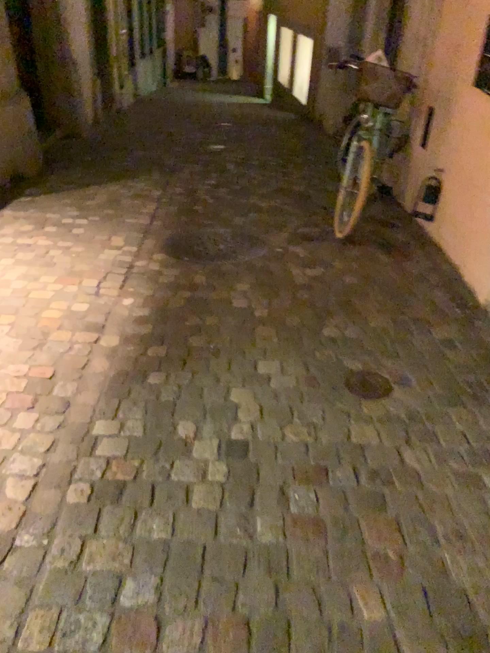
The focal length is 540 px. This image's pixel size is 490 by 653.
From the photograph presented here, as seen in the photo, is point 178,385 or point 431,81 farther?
point 431,81

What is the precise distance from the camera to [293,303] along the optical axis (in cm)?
280

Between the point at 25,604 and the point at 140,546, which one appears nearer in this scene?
the point at 25,604

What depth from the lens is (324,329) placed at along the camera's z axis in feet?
8.41

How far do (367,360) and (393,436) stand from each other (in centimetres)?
50

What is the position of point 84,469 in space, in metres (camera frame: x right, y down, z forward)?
(-0.50, 0.47, 1.70)

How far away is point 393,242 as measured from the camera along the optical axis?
3699 mm

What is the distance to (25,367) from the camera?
2162mm

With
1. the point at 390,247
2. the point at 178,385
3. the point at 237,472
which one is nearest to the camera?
the point at 237,472

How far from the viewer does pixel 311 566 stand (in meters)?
1.42

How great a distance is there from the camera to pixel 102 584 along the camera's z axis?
53.0 inches

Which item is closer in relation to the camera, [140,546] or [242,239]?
[140,546]

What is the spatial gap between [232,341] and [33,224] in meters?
2.02

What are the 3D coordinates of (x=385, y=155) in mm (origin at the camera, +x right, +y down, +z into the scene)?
(1120, -1298, 4301)

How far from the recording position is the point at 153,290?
9.49ft

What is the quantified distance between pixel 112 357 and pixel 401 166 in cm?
303

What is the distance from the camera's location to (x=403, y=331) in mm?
2557

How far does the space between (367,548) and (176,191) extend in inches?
149

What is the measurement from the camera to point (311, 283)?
120 inches

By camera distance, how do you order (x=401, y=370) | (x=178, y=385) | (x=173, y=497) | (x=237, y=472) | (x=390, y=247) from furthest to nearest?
(x=390, y=247) → (x=401, y=370) → (x=178, y=385) → (x=237, y=472) → (x=173, y=497)

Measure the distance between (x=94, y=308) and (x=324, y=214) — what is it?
223 centimetres

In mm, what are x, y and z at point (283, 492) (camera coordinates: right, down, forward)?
(119, 524, 1646)

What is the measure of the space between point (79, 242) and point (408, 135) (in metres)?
2.61
